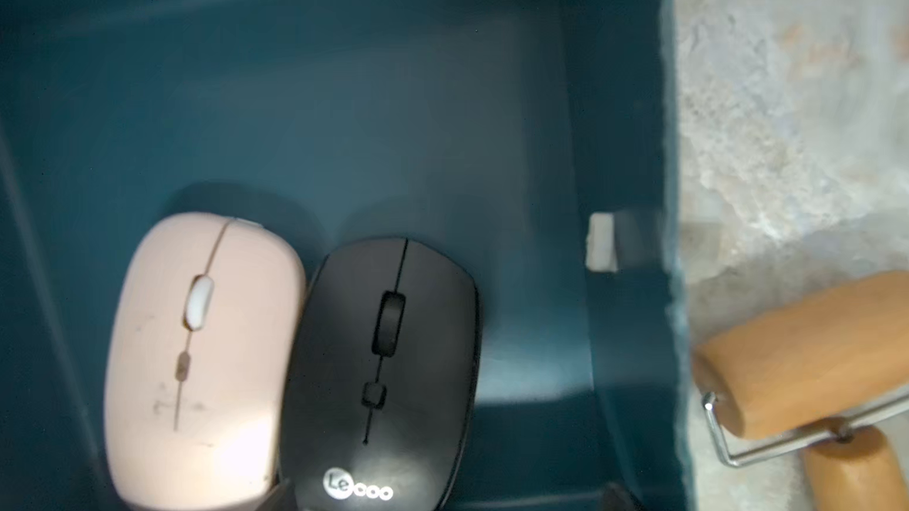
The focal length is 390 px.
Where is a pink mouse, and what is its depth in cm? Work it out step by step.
Position in the image: (194, 369)
Endpoints: (106, 360), (281, 390)
Size in pixels = sqrt((281 - 106)^2 + (390 - 360)^2) = 178 px
Physical size ≈ 5.7 cm
Distance = focal length * physical size / size in pixels = 390 * 5.7 / 178 = 12.5 cm
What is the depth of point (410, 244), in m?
0.124
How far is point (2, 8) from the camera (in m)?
0.122
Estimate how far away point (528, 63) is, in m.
0.124
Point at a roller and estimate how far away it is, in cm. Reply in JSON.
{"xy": [834, 352], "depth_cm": 10.6}
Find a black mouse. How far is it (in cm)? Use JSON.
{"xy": [382, 382], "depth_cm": 11.8}
